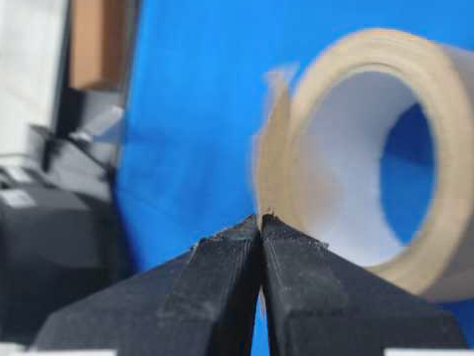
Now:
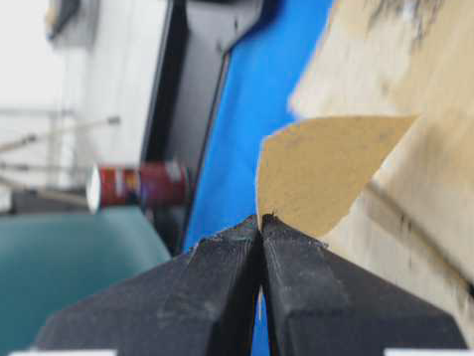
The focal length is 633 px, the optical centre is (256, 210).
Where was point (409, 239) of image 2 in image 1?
out of view
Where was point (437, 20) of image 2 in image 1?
out of view
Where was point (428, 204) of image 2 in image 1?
out of view
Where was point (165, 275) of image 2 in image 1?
on the gripper
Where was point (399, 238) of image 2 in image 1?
out of view
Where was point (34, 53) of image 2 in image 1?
out of view
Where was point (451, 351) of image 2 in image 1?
on the gripper
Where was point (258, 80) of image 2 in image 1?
out of view
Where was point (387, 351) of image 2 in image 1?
on the gripper
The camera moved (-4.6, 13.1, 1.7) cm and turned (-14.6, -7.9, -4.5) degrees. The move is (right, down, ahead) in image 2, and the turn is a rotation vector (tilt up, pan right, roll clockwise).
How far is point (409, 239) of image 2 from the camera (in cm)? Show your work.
Match in image 1: out of view, so can't triangulate
Depth by eye ≈ 20.3 cm
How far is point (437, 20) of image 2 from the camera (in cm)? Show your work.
Match in image 1: out of view, so can't triangulate
Depth by eye ≈ 19.0 cm
